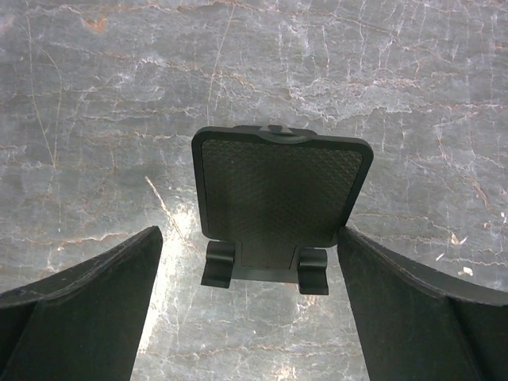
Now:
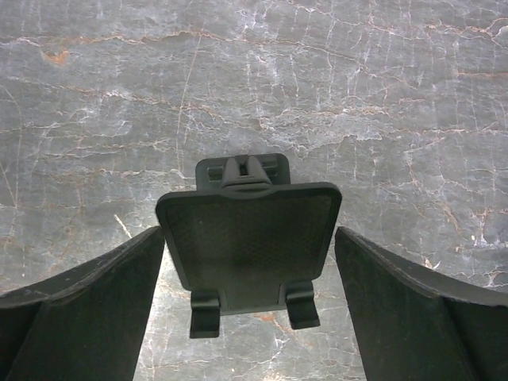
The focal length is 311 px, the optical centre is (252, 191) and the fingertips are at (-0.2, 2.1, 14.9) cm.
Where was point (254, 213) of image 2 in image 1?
[284, 160]
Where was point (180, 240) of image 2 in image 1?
[209, 179]
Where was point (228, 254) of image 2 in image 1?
[251, 202]
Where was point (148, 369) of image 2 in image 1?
[173, 326]
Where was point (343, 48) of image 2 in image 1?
[376, 20]
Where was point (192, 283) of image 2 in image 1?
[211, 230]
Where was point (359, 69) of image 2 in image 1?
[391, 41]
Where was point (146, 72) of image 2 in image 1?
[180, 40]
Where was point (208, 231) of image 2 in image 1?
[237, 172]
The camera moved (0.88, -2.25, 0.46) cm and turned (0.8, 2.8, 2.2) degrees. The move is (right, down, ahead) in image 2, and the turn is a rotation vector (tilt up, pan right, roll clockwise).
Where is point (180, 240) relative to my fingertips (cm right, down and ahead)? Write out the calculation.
In image 1: (209, 179)
Lens distortion: small
Without the rotation = (209, 179) rotated by (-0.8, -2.8, -2.2) degrees = (193, 185)
Parallax in y = 185 - 240 = -55 px
Pixels from centre = 185 - 191 = -6 px
Depth = (focal length × move down - pixels from centre × move ahead) / parallax = (311 × (-2.25) - (-6) × 0.46) / (-55) = (-699.75 - (-2.76)) / (-55) = -696.99 / (-55) = 12.7 cm
Right of the camera = (x - centre x) × depth / focal length = (180 - 252) × 12.7 / 311 = -2.9 cm
Down from the camera = (y - centre y) × depth / focal length = (240 - 191) × 12.7 / 311 = 2.0 cm
Offset = (right, down, depth) - fingertips = (-2.9, 2.0, 12.7) - (-0.2, 2.1, 14.9) = (-2.7, -0.1, -2.2) cm
Between the fingers? maybe
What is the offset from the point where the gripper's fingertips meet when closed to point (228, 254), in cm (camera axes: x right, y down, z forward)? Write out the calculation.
In image 1: (251, 202)
Lens distortion: small
Without the rotation = (251, 202) rotated by (-0.8, -2.8, -2.2) degrees = (236, 207)
Parallax in y = 207 - 254 = -47 px
Pixels from centre = 207 - 191 = 16 px
Depth = (focal length × move down - pixels from centre × move ahead) / parallax = (311 × (-2.25) - 16 × 0.46) / (-47) = (-699.75 - 7.36) / (-47) = -707.11 / (-47) = 15.0 cm
Right of the camera = (x - centre x) × depth / focal length = (228 - 252) × 15.0 / 311 = -1.2 cm
Down from the camera = (y - centre y) × depth / focal length = (254 - 191) × 15.0 / 311 = 3.0 cm
Offset = (right, down, depth) - fingertips = (-1.2, 3.0, 15.0) - (-0.2, 2.1, 14.9) = (-1.0, 0.9, 0.1) cm
Between the fingers? yes
